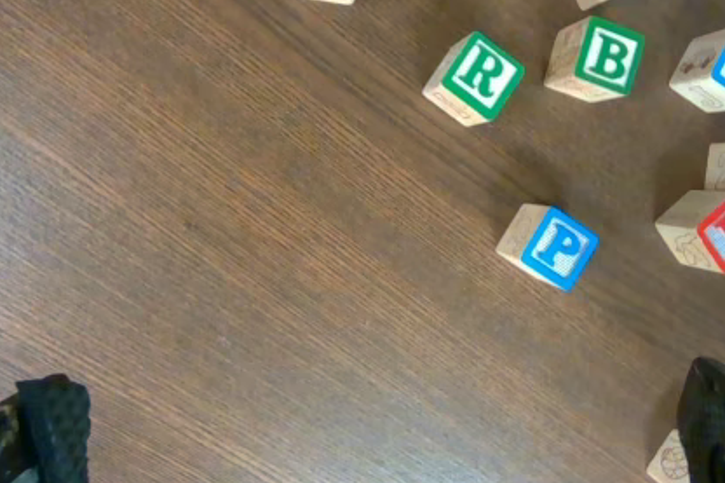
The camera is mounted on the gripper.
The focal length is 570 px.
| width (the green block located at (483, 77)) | 29 mm |
